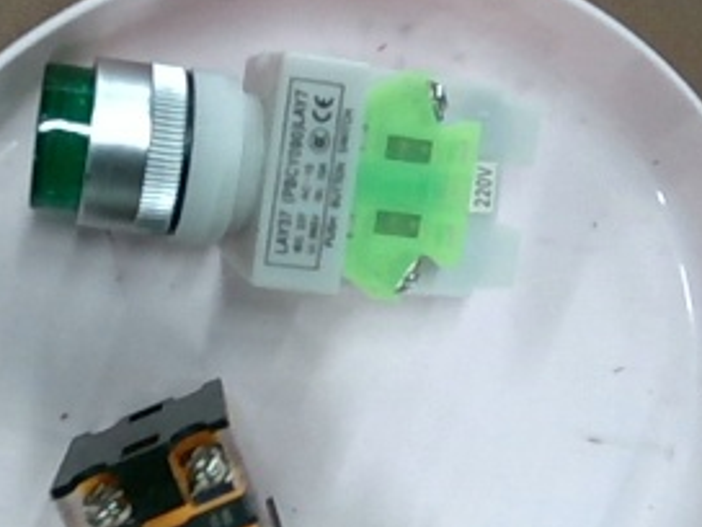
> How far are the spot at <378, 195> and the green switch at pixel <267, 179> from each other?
1.8cm.
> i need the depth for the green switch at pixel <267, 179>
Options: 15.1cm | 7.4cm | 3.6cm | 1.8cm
15.1cm
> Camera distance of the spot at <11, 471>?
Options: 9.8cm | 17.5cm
17.5cm
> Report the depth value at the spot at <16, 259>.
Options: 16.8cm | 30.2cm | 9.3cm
16.8cm
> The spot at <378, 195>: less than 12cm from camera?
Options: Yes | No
No
